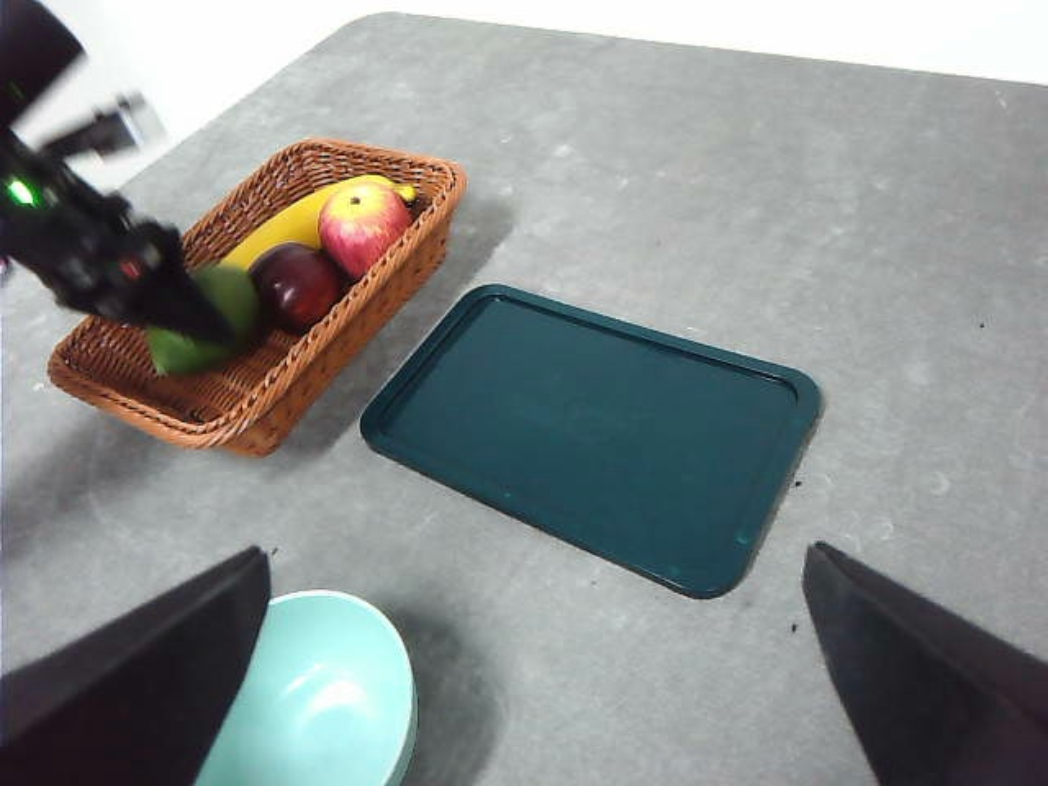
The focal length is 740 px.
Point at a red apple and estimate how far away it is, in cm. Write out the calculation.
Pixel: (369, 225)
Edge pixels: (328, 253), (393, 191)
Size in pixels = √((393 - 328)² + (253 - 191)²) = 90 px
Real size ≈ 6.7 cm
Distance from the camera = focal length × real size / size in pixels = 740 × 6.7 / 90 = 55.1 cm
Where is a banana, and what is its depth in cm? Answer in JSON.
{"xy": [289, 228], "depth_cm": 58.1}
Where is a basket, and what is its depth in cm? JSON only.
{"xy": [400, 248], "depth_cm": 52.1}
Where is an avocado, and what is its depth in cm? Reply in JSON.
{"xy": [238, 297], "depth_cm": 51.2}
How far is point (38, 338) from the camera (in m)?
0.638
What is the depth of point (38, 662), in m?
0.085
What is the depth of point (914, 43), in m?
0.648
